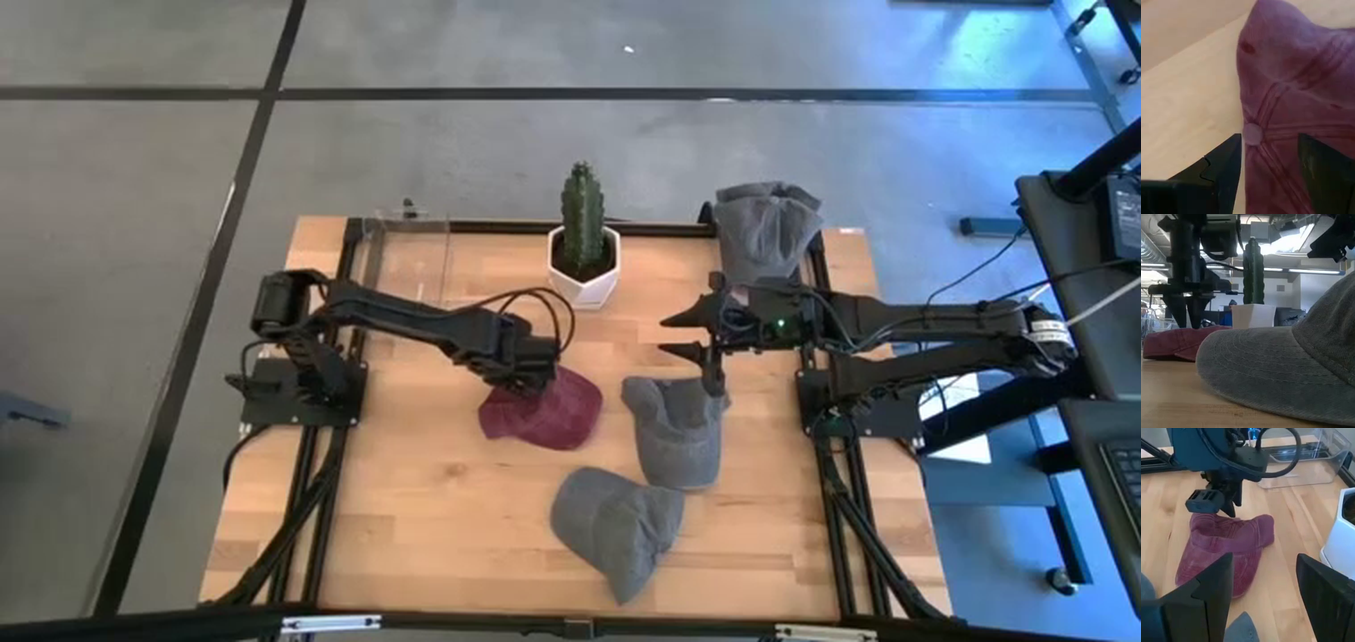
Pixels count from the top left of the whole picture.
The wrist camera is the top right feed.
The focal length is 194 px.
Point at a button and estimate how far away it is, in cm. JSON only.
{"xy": [1252, 133], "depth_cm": 15.1}
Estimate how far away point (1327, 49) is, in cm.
9.7
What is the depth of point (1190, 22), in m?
0.150
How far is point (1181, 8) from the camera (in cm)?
14.9
